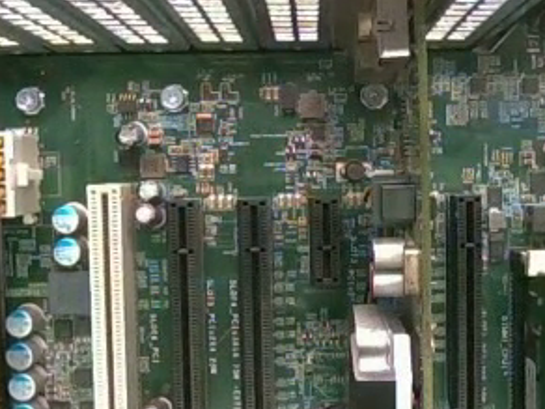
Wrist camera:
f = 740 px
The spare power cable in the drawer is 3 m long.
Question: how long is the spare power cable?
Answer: 3 m

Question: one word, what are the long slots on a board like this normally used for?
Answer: Expansion

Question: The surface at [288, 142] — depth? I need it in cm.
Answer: Around 21.8cm.

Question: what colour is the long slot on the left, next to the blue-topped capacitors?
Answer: It's white.

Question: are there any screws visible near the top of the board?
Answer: Yes, there are a few.

